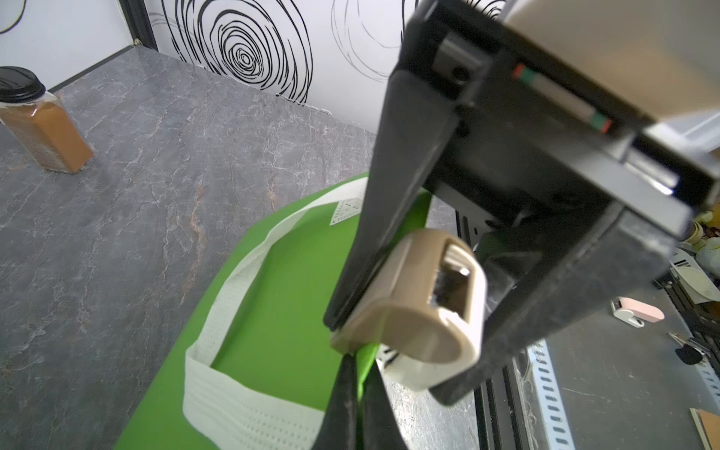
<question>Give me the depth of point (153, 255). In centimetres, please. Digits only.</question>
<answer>30.8</answer>
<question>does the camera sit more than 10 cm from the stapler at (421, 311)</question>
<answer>no</answer>
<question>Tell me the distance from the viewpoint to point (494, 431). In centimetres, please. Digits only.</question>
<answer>30.9</answer>
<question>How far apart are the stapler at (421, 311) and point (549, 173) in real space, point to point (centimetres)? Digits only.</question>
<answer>5.3</answer>
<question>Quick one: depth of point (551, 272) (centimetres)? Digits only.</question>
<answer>7.4</answer>
